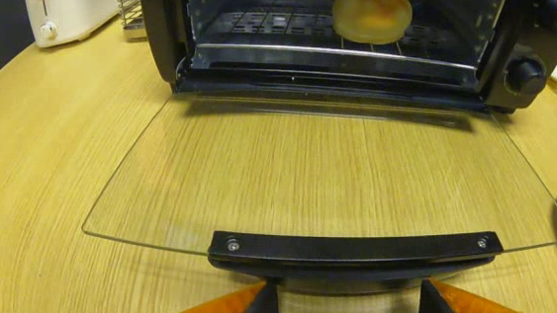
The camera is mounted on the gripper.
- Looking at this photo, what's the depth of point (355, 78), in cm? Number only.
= 21.7
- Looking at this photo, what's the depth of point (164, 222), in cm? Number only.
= 17.7
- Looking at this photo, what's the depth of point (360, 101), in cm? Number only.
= 22.3
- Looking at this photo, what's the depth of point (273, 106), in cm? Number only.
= 24.6
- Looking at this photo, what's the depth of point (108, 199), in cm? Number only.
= 19.0
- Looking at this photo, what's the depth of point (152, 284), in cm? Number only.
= 15.0
